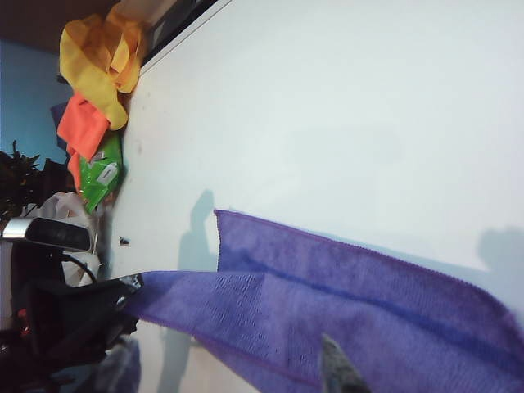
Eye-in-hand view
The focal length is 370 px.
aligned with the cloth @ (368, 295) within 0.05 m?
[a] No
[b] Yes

[a] No

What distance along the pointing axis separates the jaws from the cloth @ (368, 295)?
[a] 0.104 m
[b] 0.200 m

[a] 0.104 m

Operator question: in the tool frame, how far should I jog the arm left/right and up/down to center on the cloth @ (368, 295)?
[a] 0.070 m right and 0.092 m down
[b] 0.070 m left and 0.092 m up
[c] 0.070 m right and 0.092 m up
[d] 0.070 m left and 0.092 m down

[a] 0.070 m right and 0.092 m down

